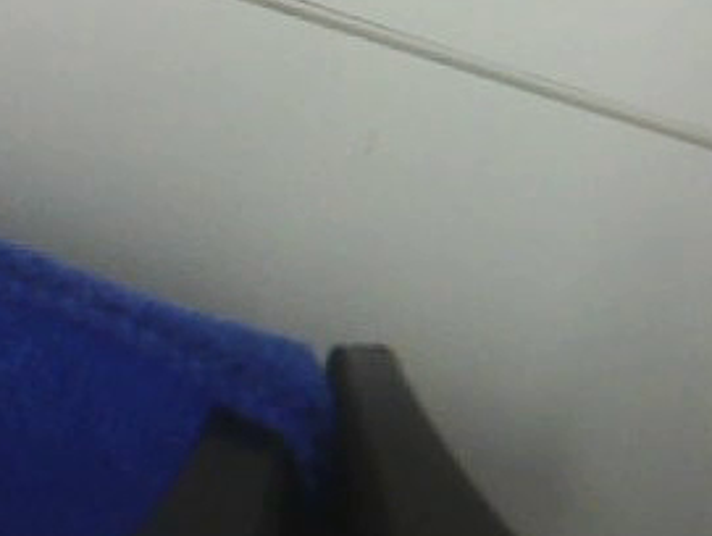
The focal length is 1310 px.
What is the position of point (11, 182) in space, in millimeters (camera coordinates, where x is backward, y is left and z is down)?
(-197, 52, -13)

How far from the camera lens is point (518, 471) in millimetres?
186

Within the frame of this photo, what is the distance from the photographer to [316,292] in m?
0.19

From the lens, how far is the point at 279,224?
19.5 cm

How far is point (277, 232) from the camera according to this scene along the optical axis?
0.20 metres

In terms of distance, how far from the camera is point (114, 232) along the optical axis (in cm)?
19.5

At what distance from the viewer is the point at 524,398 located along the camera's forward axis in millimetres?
188

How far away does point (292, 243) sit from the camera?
0.19 m

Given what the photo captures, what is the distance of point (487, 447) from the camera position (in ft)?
0.61

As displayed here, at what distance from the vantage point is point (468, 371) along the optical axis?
0.19 metres
